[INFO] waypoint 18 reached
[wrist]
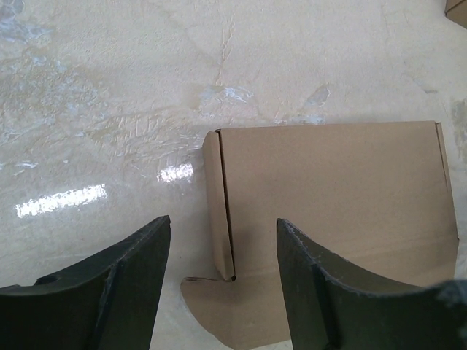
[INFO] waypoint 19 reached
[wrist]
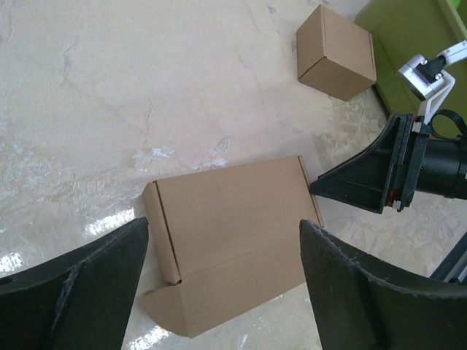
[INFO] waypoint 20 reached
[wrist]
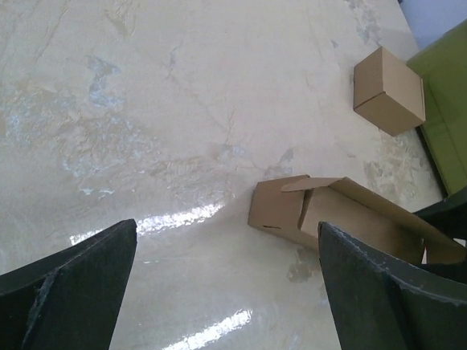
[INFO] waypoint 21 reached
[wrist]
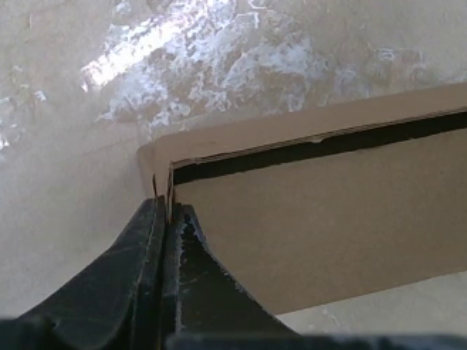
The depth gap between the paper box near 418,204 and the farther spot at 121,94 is 7.0 centimeters.
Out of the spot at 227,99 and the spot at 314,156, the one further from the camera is the spot at 227,99.
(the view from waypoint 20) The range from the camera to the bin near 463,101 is 52.2 centimeters.
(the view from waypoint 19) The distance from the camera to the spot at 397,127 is 26.4 centimeters.
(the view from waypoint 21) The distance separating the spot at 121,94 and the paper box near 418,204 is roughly 13.9 centimeters.
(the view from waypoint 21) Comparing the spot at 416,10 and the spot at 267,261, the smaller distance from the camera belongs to the spot at 267,261.
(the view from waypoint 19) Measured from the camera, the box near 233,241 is 27.2 centimeters away.
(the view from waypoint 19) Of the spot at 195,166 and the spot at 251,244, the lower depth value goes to the spot at 251,244.
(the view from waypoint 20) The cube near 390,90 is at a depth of 49.1 centimeters.
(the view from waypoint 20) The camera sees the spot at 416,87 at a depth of 54.1 centimeters.
